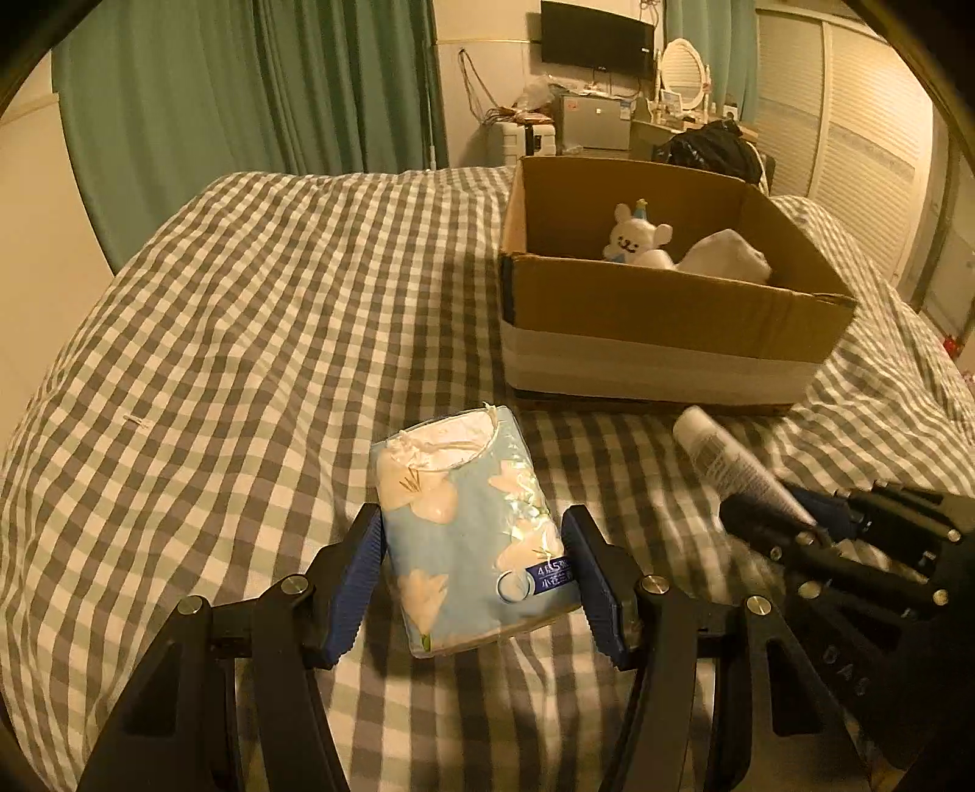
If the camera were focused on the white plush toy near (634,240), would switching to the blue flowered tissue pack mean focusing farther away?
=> no
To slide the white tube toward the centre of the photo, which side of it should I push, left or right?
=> right
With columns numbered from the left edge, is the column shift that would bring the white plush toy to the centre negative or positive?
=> negative
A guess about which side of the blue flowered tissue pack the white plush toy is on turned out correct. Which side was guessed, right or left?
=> right
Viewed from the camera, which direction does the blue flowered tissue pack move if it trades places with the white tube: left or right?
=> right
